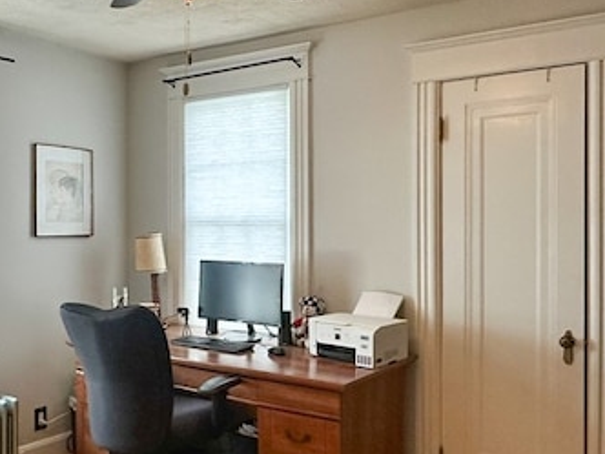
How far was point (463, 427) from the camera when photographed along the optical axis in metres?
3.22

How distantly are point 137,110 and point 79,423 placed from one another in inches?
78.8

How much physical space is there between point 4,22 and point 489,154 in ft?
8.40

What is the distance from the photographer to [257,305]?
3.41 meters

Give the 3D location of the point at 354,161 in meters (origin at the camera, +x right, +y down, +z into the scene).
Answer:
(0.26, -0.34, 3.47)

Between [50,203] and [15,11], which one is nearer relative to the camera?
[15,11]

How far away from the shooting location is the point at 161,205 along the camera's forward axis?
4142mm

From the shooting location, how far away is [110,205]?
4.16 meters

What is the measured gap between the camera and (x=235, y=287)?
3503 mm

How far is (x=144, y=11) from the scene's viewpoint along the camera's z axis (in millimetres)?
3206

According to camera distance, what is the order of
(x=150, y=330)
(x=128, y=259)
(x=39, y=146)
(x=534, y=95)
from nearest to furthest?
1. (x=150, y=330)
2. (x=534, y=95)
3. (x=39, y=146)
4. (x=128, y=259)

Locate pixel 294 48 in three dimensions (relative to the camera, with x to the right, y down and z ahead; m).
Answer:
(-0.06, -0.98, 3.59)

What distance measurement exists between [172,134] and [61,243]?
3.18 feet

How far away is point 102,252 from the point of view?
4.09m

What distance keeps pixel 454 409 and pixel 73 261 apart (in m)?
2.31

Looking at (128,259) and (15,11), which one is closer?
(15,11)

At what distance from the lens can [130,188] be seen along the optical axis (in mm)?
4273

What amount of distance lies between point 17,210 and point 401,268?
83.5 inches

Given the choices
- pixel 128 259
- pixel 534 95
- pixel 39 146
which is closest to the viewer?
pixel 534 95

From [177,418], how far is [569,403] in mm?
1698

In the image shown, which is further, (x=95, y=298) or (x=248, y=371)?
(x=95, y=298)

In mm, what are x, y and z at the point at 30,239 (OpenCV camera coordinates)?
(-1566, 74, 3595)

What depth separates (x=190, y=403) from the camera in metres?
3.01
